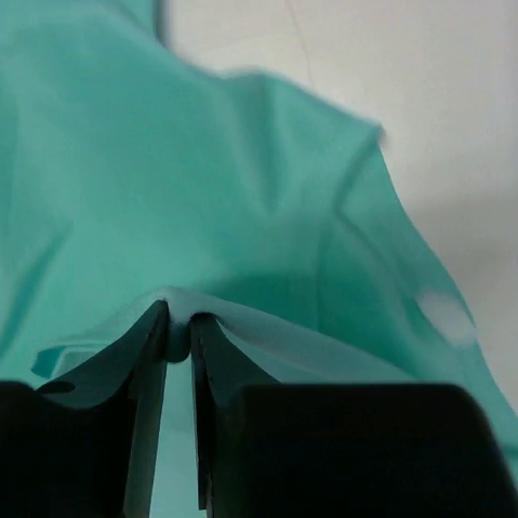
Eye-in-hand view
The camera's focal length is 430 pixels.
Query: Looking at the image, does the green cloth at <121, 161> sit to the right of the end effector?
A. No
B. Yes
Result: A
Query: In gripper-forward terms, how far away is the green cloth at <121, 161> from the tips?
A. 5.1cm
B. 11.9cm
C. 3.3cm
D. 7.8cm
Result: B
